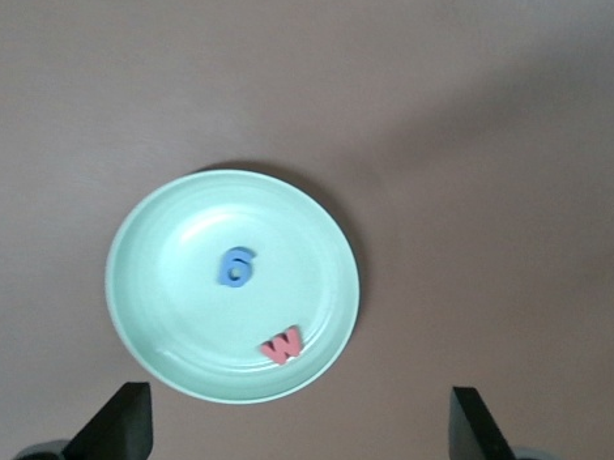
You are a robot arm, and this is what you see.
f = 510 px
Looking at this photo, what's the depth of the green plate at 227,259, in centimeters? 41.0 cm.
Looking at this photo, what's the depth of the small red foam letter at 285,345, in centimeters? 43.1 cm.
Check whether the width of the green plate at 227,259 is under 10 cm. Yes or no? No.
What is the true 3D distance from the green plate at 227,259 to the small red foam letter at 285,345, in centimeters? 9.0 cm.
